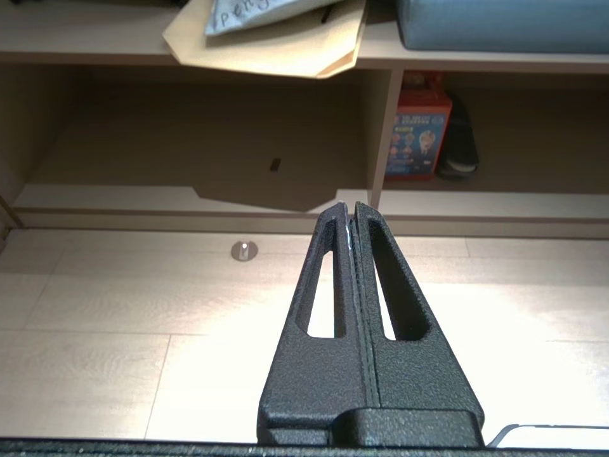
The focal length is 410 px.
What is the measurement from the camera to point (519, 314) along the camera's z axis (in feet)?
2.655

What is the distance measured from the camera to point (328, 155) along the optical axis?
100.0 centimetres

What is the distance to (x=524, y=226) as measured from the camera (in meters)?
0.894

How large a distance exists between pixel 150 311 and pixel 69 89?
677 mm

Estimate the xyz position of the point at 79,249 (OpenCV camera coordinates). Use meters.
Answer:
(-0.507, 0.048, 0.931)

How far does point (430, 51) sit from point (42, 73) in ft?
2.996

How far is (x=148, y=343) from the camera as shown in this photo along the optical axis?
2.582 feet

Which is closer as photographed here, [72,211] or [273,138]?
[72,211]

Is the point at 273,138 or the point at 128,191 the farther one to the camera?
the point at 273,138

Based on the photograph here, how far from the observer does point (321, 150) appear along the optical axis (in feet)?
3.323

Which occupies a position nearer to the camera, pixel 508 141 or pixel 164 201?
pixel 164 201

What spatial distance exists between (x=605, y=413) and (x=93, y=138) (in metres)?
1.244

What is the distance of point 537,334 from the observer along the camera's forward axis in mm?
783

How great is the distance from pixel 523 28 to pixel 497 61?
5.5 centimetres

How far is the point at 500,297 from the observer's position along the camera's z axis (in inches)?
32.85

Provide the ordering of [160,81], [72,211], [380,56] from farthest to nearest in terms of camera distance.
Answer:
[160,81], [72,211], [380,56]

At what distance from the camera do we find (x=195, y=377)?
0.744 meters

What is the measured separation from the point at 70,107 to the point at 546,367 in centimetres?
127.4

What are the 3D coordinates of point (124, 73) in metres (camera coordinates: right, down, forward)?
(-0.512, -0.438, 1.175)

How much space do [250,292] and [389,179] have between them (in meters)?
0.404

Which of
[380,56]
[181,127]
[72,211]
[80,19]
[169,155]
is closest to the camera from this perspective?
[380,56]

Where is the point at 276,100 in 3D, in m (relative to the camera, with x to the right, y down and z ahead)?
(-0.076, -0.352, 1.140)

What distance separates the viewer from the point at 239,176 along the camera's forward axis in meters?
0.962
